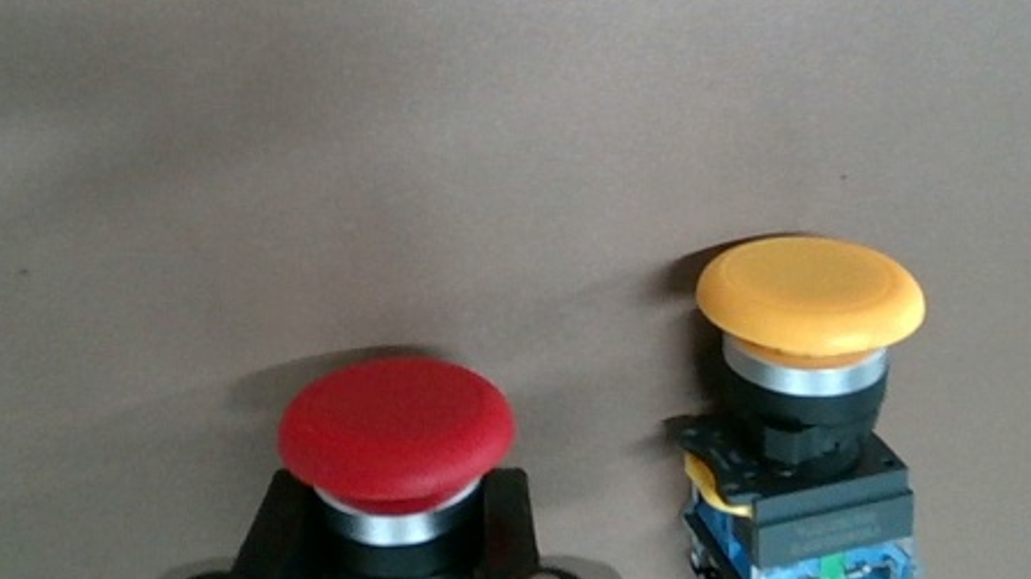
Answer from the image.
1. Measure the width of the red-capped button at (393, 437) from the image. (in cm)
3.8
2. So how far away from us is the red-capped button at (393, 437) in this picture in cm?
14.0
